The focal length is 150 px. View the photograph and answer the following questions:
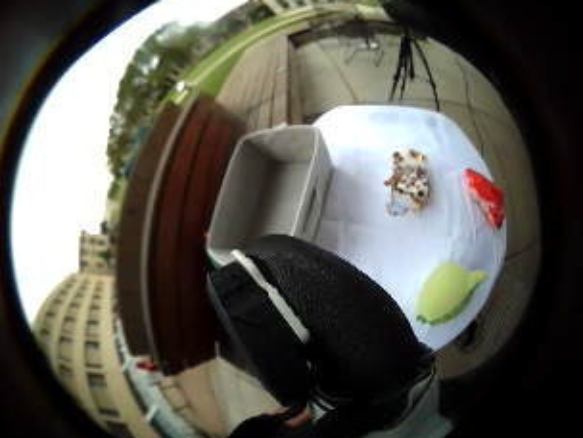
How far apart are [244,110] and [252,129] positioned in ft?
1.445

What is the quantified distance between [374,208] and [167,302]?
118.7 centimetres

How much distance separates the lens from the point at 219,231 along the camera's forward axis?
392mm

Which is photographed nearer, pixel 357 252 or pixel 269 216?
pixel 357 252

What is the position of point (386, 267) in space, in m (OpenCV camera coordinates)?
(0.219, 0.110, 0.308)

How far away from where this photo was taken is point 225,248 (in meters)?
0.417

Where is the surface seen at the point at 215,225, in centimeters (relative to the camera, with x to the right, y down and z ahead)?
(-20.9, 2.1, 37.9)

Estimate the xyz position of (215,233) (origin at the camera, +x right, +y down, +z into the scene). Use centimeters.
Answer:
(-21.1, 4.3, 38.3)

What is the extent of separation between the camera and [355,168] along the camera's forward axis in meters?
0.382

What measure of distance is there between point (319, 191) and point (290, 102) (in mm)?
1256

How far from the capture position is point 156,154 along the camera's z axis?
807mm

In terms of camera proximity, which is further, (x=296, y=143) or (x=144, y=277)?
(x=144, y=277)

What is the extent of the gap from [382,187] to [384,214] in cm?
6.7

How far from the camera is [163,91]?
2.972 metres

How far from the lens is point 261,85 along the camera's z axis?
130.9cm

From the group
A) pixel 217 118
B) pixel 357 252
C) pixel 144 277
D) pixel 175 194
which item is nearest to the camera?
pixel 357 252

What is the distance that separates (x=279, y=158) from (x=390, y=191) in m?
0.326

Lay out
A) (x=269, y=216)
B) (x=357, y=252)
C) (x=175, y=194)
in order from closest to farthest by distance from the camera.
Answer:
1. (x=357, y=252)
2. (x=269, y=216)
3. (x=175, y=194)

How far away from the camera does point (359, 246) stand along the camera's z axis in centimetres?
34.4

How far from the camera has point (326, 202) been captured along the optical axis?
39.8cm

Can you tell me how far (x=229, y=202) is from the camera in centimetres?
39.6

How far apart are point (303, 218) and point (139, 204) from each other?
1.219m

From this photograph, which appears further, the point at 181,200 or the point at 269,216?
the point at 181,200
